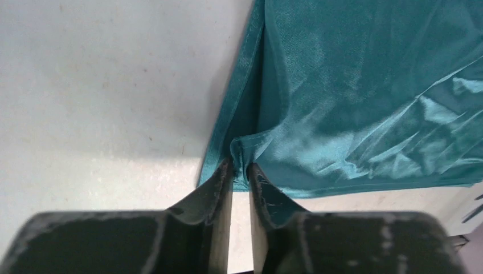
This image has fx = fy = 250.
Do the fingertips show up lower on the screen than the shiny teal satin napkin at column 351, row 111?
Yes.
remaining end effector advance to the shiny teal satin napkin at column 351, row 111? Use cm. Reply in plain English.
The shiny teal satin napkin at column 351, row 111 is 4.7 cm ahead.
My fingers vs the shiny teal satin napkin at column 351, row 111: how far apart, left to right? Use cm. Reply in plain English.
Estimate: 8.1 cm right.
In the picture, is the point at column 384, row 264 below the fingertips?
Yes.
